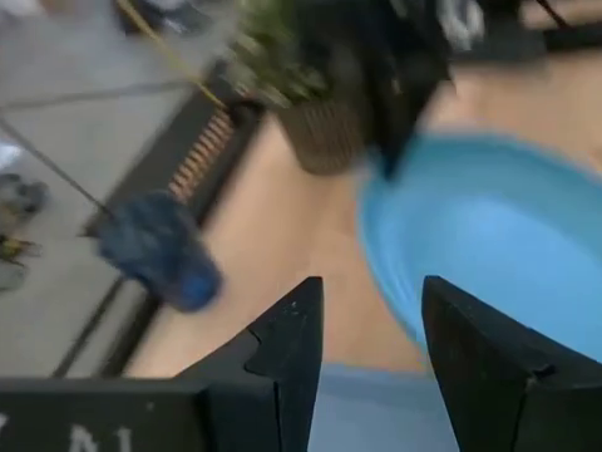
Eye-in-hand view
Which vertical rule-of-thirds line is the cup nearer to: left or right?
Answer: left
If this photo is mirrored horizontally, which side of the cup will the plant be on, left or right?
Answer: left
